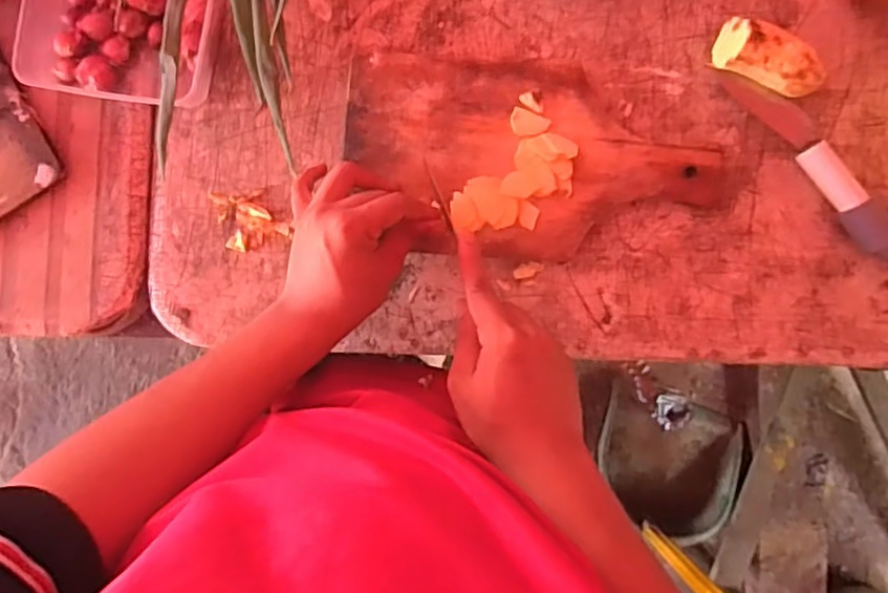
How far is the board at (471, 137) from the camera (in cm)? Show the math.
Endpoints: (341, 151), (723, 179)
Actual size ≈ 31.4 cm
Size in pixels = sqrt((723 - 341)^2 + (179 - 151)^2) = 383 px
Focal length ≈ 630 px
Distance from the camera = focal length * actual size / size in pixels = 630 * 31.4 / 383 = 51.7 cm
